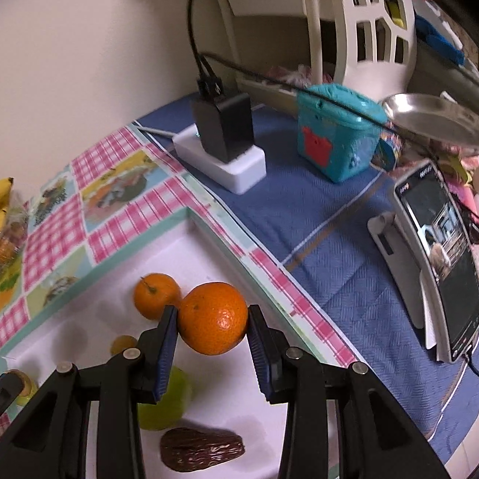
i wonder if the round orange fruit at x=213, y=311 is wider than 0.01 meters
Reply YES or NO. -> YES.
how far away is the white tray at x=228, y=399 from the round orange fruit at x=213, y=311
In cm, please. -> 8.0 centimeters.
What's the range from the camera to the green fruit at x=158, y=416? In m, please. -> 0.109 meters.
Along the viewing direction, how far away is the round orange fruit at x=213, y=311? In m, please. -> 0.106 meters.
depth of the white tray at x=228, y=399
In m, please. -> 0.134 meters.
